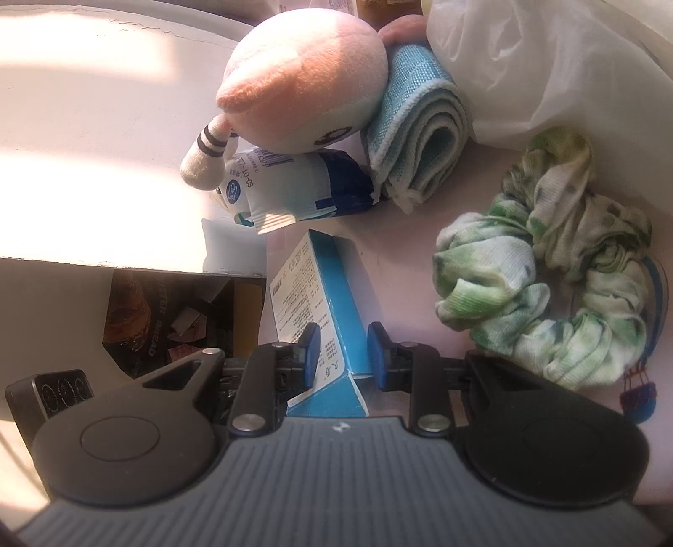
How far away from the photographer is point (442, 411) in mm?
62

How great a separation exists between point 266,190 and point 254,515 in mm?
153

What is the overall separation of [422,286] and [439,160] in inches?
2.41

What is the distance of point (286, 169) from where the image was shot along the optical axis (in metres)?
0.163

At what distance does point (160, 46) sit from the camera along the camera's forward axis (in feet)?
0.802

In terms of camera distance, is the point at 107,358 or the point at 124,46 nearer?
the point at 124,46

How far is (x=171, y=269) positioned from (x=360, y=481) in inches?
9.93

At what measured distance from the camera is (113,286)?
23.03 inches

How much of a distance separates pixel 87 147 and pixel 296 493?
0.303 meters

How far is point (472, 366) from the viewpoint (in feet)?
0.269

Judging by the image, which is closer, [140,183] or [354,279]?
[354,279]

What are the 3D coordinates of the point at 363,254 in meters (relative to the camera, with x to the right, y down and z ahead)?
(0.012, -0.006, 0.186)

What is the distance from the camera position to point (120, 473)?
0.119 feet

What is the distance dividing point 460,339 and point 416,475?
97 millimetres

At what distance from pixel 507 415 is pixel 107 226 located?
0.284m

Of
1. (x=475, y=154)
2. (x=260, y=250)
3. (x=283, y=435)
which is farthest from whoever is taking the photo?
(x=260, y=250)

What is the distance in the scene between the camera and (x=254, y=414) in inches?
2.40

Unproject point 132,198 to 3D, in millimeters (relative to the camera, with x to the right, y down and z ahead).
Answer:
(-182, -58, 225)

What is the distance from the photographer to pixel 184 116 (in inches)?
10.45

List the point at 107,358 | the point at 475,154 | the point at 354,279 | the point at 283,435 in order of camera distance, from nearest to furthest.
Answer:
the point at 283,435, the point at 475,154, the point at 354,279, the point at 107,358

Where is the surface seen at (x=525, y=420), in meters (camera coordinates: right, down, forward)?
(0.039, 0.033, 0.053)

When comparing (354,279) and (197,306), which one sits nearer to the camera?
(354,279)

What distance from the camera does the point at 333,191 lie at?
0.169m
